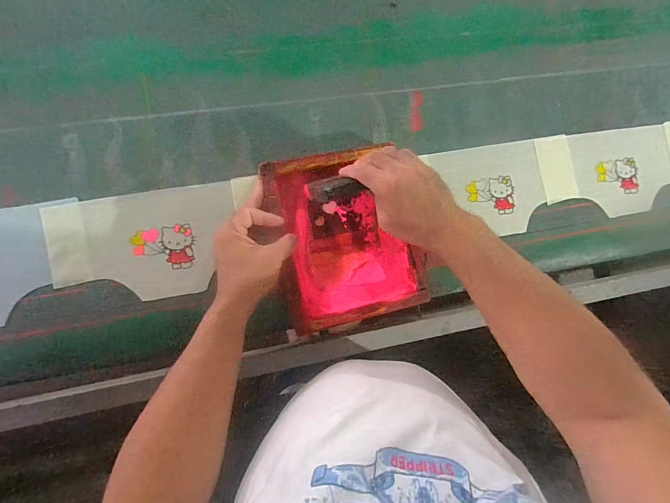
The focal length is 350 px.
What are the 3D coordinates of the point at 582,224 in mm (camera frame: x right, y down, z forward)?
(430, -47, 607)

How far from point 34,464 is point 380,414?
6.216ft

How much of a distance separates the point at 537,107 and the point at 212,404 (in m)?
0.67

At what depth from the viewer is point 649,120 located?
647 mm

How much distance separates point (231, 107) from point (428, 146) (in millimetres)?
318

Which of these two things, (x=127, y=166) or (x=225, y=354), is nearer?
(x=225, y=354)

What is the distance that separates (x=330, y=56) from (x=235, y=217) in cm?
32.4

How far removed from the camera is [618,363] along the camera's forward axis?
31.7cm

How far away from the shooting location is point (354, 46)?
571 millimetres

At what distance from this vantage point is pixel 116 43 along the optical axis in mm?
511

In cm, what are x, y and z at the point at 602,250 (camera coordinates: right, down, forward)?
(47.1, -0.2, 61.5)

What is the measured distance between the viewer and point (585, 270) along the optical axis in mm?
617

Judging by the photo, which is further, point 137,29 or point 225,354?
point 137,29

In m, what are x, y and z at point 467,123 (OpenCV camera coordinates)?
(0.221, -0.214, 0.582)

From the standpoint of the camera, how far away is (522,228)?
586 millimetres

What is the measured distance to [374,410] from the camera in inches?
13.69

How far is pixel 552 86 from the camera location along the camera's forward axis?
0.60 m

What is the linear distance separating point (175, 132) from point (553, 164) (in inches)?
24.58

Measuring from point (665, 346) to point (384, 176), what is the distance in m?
1.14

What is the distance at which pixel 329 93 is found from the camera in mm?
557

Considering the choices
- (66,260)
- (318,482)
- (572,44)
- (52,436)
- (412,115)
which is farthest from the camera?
(52,436)

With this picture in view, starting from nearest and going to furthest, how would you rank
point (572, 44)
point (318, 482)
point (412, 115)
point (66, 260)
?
point (318, 482) → point (66, 260) → point (412, 115) → point (572, 44)
